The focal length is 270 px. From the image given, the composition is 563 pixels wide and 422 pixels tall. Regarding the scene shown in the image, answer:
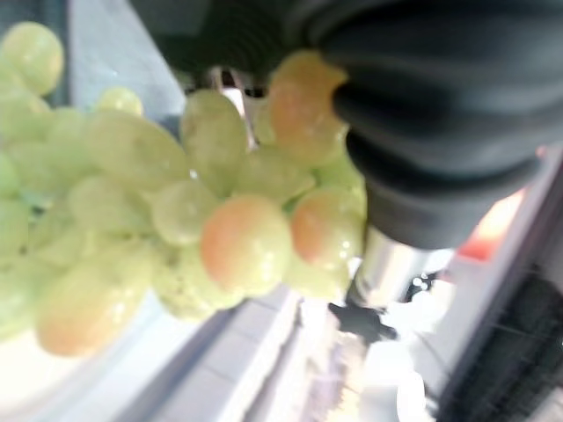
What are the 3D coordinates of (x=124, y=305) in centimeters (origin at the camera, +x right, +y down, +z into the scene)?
(-4.8, 2.4, 8.2)

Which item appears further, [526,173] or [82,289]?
[82,289]

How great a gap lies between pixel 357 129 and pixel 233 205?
0.117 ft

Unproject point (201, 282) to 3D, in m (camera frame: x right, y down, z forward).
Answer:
(-0.027, 0.018, 0.088)

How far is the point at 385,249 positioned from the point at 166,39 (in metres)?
0.081

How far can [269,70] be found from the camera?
79mm

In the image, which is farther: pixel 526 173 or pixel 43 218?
pixel 43 218

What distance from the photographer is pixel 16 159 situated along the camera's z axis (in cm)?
8.5

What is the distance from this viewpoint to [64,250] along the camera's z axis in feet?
0.283

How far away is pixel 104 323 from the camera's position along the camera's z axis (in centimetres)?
7.7

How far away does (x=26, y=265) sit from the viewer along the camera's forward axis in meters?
0.084

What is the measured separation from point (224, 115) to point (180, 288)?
0.196ft

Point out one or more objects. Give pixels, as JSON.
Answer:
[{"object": "grapes", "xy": [175, 212]}]

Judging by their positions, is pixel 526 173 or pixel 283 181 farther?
pixel 283 181

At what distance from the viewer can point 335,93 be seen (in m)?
0.064

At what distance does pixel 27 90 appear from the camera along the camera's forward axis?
4.06 inches

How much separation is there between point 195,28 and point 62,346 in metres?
0.091

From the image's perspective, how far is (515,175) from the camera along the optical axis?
0.050 meters
